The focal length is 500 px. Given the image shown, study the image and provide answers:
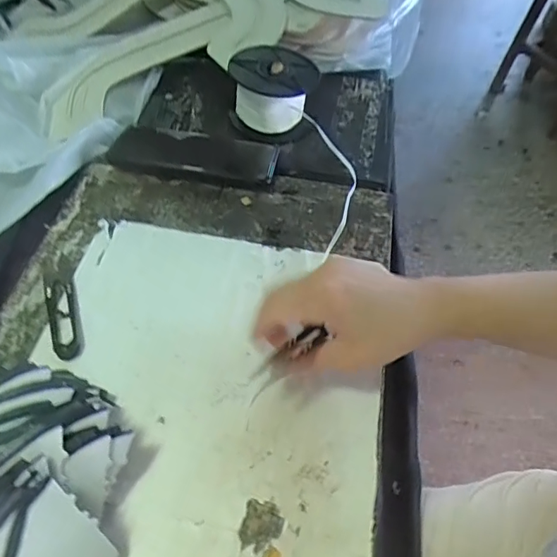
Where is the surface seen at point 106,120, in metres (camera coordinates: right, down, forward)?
(-0.185, -0.170, 0.541)

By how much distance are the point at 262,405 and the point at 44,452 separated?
0.144m

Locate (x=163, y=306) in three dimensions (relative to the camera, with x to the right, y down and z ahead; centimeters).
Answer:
(-9.2, 2.2, 40.6)

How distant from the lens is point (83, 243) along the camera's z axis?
44.2 cm

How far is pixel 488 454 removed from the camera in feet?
3.700

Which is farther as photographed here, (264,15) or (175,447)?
(264,15)

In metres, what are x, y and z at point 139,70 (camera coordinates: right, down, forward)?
(-0.164, -0.245, 0.594)

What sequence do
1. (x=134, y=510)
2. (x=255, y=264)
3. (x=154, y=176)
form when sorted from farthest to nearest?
(x=154, y=176) > (x=255, y=264) > (x=134, y=510)

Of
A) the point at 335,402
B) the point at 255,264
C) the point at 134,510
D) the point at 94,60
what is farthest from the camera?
the point at 94,60

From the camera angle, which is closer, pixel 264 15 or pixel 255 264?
pixel 255 264

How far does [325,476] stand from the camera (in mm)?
335

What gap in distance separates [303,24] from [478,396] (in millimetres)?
902

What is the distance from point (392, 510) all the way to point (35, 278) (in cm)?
37.5

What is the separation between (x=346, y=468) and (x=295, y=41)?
0.545 meters

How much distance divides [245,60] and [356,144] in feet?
0.495

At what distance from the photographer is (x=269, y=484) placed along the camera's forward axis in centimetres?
33.0

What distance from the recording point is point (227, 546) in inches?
12.10

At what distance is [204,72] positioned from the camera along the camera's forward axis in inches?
23.49

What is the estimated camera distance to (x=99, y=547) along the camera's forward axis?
0.931ft

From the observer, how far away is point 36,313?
397 mm

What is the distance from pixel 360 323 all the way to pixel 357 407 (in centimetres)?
7.2

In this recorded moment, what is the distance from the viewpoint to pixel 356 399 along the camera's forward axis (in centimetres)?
36.5

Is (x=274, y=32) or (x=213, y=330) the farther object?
(x=274, y=32)
